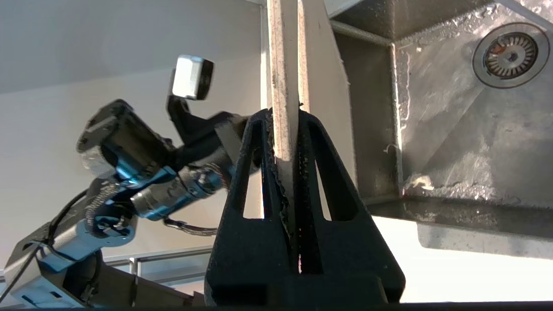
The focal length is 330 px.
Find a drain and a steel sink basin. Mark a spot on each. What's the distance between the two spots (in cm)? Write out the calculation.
Drain: at (513, 49), depth ~ 56.7 cm
Steel sink basin: at (462, 137), depth ~ 62.9 cm
Difference in the image plane ~ 16.4 cm
Depth difference = 62.9 - 56.7 = 6.2 cm
Distance = sqrt(difference in the image plane**2 + depth difference**2) = sqrt(16.4**2 + 6.2**2) = 17.5 cm
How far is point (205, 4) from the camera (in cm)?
74.3
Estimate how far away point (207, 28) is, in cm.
74.2
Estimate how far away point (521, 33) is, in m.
0.56
